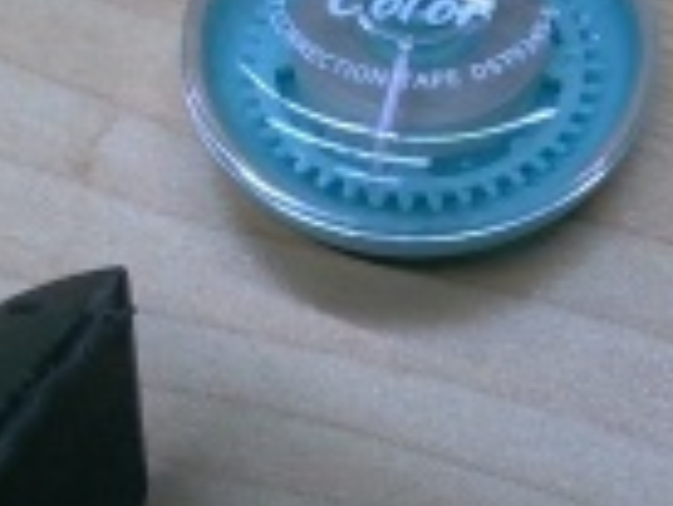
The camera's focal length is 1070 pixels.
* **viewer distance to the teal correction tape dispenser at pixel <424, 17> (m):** 0.109
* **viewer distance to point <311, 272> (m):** 0.115
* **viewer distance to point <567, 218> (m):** 0.115
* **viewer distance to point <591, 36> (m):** 0.112
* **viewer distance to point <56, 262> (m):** 0.118
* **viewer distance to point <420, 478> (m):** 0.103
